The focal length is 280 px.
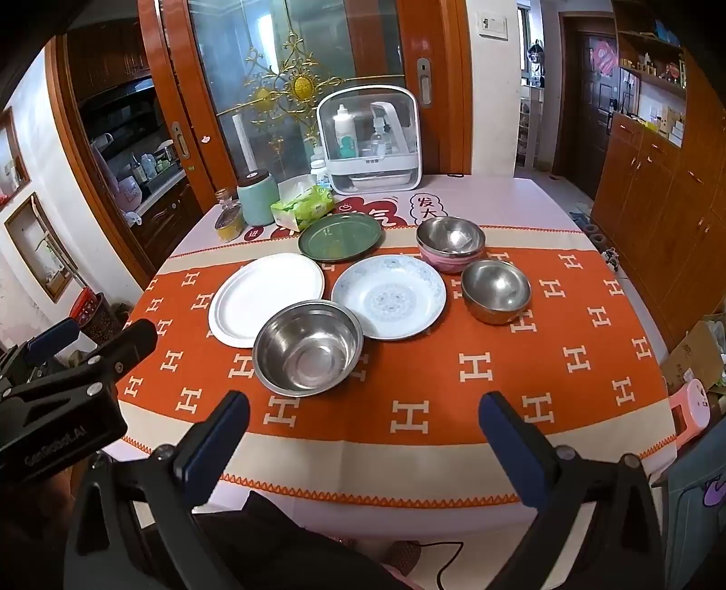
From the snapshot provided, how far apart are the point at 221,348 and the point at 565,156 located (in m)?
3.676

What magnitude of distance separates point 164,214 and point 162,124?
3.492 feet

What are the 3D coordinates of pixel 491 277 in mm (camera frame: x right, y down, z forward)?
(200, -55, 403)

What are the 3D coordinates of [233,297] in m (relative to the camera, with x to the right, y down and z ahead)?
(-0.258, -0.029, 0.506)

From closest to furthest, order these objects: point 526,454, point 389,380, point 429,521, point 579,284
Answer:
1. point 526,454
2. point 429,521
3. point 389,380
4. point 579,284

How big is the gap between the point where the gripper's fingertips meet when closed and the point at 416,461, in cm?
21.7

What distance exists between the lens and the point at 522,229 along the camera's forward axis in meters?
0.546

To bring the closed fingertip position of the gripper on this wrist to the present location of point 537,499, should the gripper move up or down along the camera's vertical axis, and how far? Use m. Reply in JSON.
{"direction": "down", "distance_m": 0.021}

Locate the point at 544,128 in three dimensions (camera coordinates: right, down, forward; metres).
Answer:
(2.052, -2.092, 2.132)

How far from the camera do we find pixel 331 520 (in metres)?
0.250

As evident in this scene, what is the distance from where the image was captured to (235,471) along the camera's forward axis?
29.3 centimetres

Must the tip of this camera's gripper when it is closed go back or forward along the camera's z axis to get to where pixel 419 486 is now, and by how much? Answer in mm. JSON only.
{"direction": "forward", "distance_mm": 137}

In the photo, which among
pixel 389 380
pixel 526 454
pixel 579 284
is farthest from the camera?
pixel 579 284

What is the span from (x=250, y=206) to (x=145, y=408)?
1.740 ft

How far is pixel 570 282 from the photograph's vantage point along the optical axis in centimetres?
42.6

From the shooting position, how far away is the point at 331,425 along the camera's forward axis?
0.329m

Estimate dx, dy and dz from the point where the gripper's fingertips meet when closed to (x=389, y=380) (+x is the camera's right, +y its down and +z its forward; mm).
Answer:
(32, 54, 233)

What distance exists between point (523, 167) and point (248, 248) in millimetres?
3263

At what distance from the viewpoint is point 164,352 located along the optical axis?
1.442 feet

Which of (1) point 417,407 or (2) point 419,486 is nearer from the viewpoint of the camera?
(2) point 419,486

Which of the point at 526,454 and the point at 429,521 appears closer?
the point at 526,454

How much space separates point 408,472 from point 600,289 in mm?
495

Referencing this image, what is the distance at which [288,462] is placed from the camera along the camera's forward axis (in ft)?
0.985

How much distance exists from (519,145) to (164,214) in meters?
3.529

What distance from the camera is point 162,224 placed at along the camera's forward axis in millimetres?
1321

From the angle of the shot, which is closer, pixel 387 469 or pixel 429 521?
pixel 429 521

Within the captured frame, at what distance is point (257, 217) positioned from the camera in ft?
2.161
